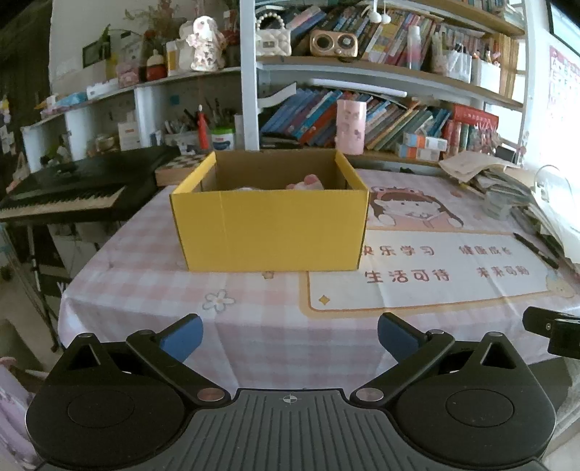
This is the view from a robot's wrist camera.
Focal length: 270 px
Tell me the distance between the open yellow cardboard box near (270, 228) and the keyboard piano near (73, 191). roughly 74.9 cm
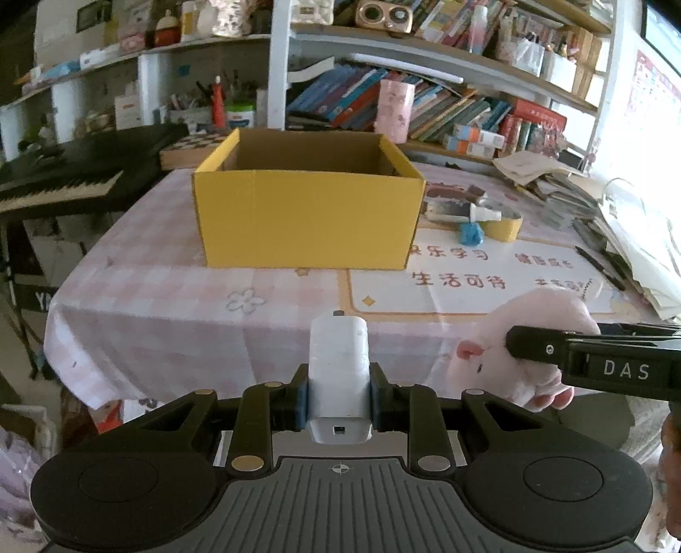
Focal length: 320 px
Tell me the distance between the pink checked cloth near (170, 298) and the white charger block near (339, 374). roughly 25.7 cm
